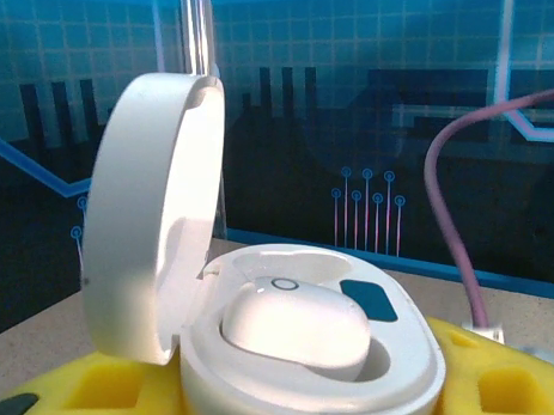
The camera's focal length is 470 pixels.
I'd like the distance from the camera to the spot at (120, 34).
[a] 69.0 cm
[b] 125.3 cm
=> a
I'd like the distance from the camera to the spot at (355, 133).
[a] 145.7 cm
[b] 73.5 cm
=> b
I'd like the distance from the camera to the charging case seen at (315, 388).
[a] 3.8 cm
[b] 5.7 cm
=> b
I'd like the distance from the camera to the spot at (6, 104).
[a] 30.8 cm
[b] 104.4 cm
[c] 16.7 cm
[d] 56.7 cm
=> d
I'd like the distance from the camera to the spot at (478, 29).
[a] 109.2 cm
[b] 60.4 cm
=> b
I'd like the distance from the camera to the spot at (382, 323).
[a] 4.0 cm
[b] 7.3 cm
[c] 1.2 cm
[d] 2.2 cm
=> b
